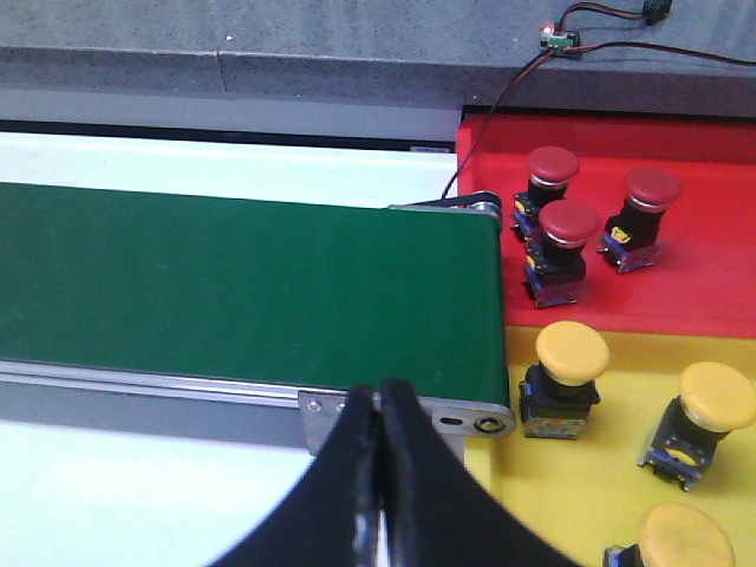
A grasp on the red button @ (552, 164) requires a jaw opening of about 3cm.
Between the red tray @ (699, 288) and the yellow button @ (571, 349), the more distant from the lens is the red tray.
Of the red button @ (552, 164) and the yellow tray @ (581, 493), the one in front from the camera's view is the yellow tray.
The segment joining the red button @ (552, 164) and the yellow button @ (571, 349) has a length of 17cm.
